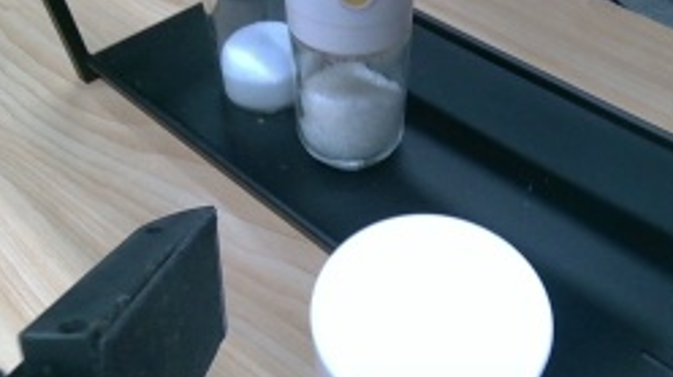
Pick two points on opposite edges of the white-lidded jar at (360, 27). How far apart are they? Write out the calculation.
Actual span ≈ 5.6 cm
Edges: (289, 27), (411, 27)
Apparent span = 411 - 289 = 122 px
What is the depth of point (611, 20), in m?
0.47
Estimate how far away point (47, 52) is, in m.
0.41
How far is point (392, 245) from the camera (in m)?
0.16
